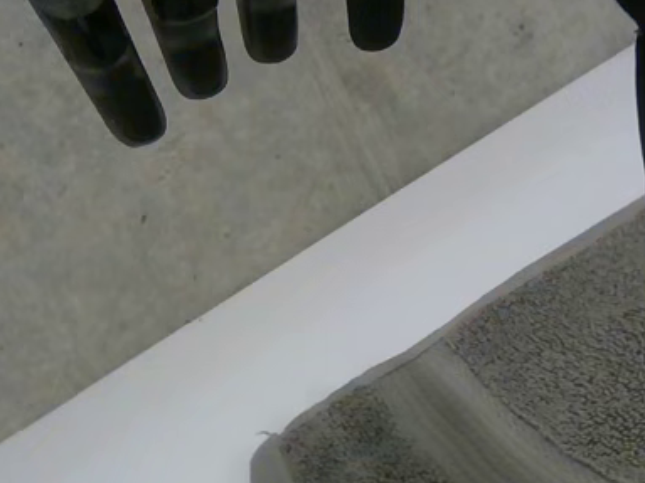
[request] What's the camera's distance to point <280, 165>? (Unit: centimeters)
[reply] Looks like 63.0 cm.
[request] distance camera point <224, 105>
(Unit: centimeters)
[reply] The camera is 60.8 cm from point <224, 105>.
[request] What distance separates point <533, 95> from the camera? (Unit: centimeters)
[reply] Estimated at 70.0 cm.
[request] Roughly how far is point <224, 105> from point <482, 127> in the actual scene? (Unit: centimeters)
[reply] Best guess: 26.3 cm.
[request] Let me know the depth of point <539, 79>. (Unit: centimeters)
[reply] It's roughly 70.1 cm from the lens.
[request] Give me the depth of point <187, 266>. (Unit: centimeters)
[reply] Roughly 61.6 cm from the viewpoint.
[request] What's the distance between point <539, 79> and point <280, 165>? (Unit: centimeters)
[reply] It's about 29.7 cm.
